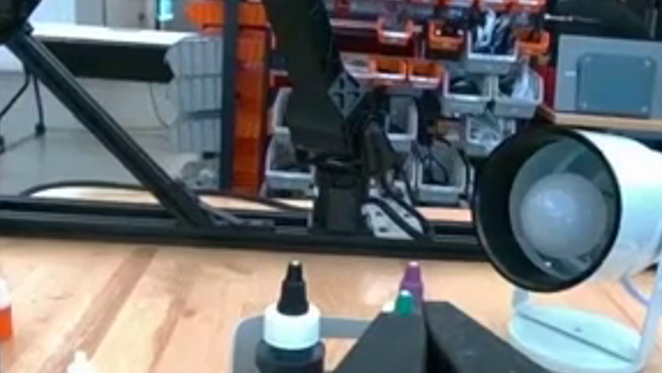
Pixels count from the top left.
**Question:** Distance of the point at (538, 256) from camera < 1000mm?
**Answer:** Yep.

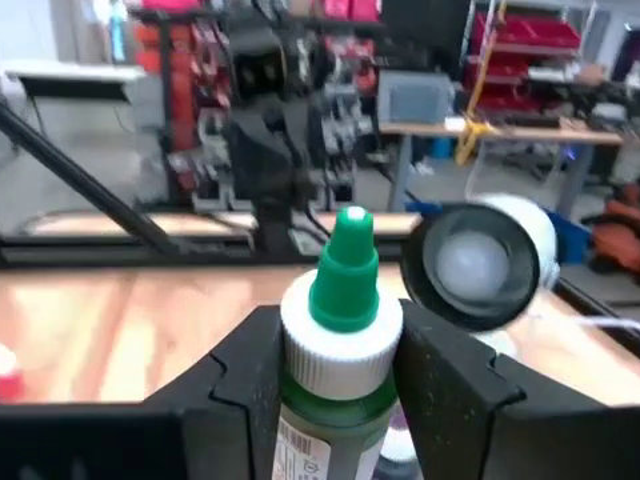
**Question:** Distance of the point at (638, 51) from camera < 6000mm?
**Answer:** Yep.

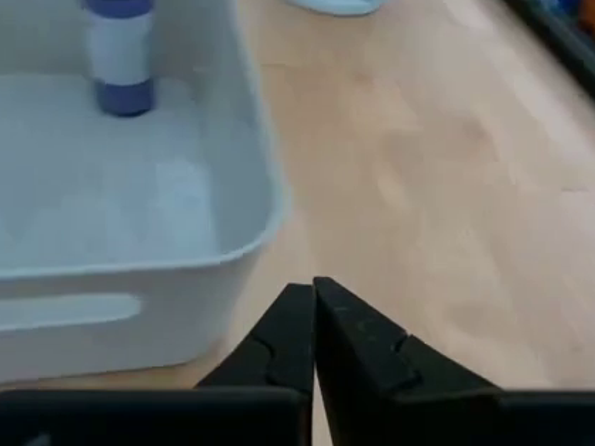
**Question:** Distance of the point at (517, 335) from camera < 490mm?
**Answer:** Yep.

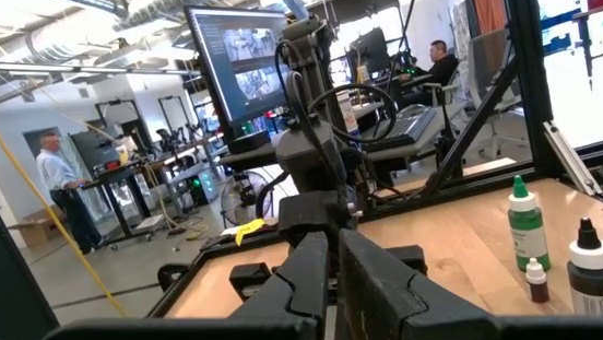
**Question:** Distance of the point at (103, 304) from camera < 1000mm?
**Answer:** Nope.

